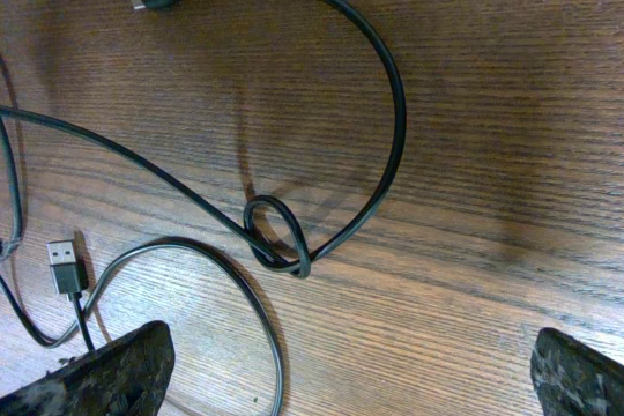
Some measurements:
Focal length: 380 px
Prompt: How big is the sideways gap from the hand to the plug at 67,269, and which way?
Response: The sideways correction needed to align the end effector with the plug at 67,269 is 16.2 centimetres to the left.

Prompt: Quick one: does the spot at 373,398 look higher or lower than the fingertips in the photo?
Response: The spot at 373,398 is lower in the photo.

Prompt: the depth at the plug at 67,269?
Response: From where the picture was taken, the plug at 67,269 is about 20.8 centimetres away.

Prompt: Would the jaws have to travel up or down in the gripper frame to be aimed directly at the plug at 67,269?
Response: To aim directly at the plug at 67,269, the end effector must shift, in its own frame, down.

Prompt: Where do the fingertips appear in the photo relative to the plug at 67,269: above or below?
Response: In the photo, the fingertips are below the plug at 67,269.

